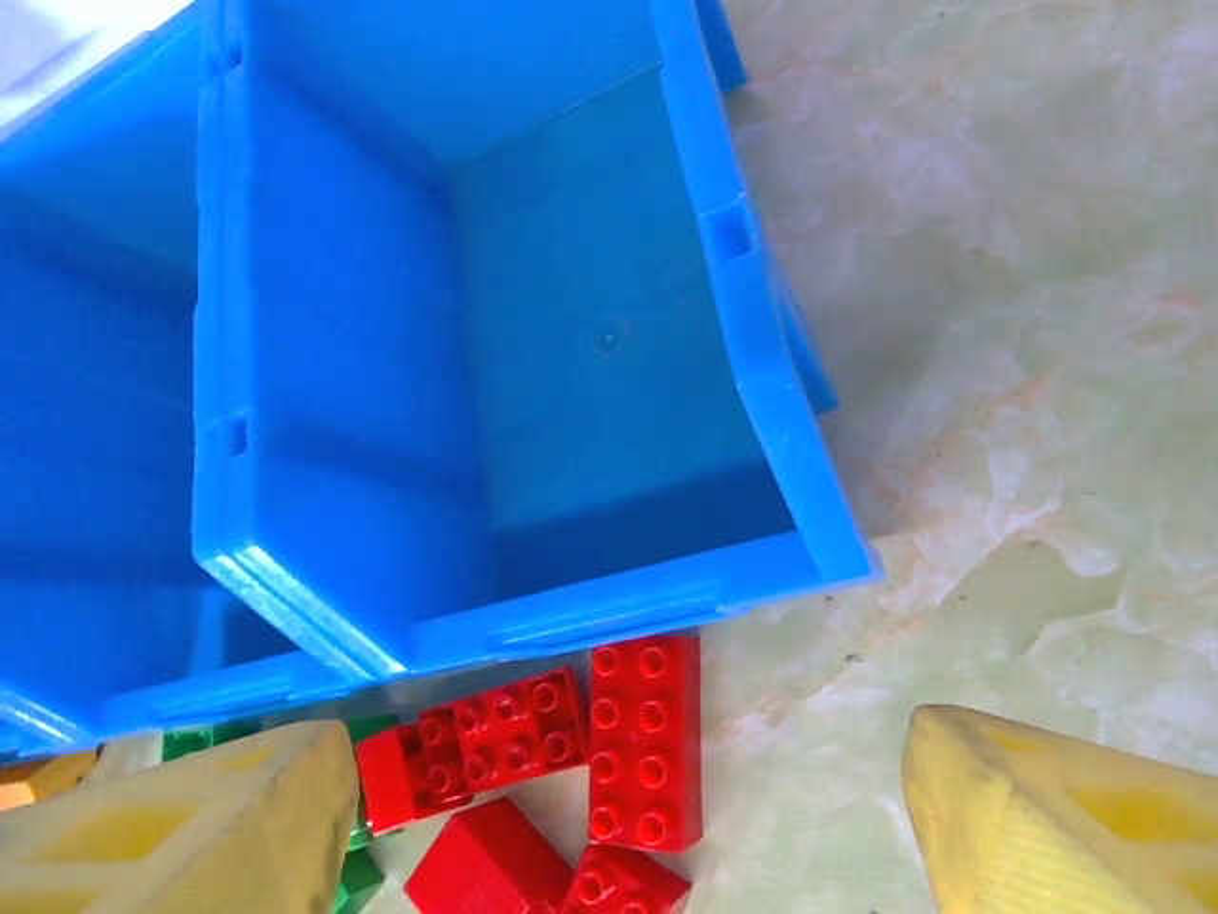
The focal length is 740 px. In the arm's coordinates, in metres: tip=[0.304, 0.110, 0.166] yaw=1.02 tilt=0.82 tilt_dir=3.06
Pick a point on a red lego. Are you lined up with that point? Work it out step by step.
Red lego: pixel (644, 785)
Spot straight below the gripper: (847, 697)
Error right in the picture: about -0.060 m
Error up in the picture: about -0.025 m
Picture right, in the arm's axes = (cos(yaw), sin(yaw)) = (cos(1.02), sin(1.02)) = (0.523, 0.852)
Picture up, in the arm's axes = (-sin(yaw), cos(yaw)) = (-0.852, 0.523)
Move = error right * picture right + error up * picture up = -0.060 * (0.523, 0.852) + (-0.025) * (-0.852, 0.523) = (-0.010, -0.064) m
New position = tip + move = (0.304, 0.110) + (-0.010, -0.064) = (0.294, 0.046) m
Length of the move = sqrt((-0.010)^2 + (-0.064)^2) = 0.065 m
Lined up (within 0.02 m)? 0.065 >= 0.02, so no
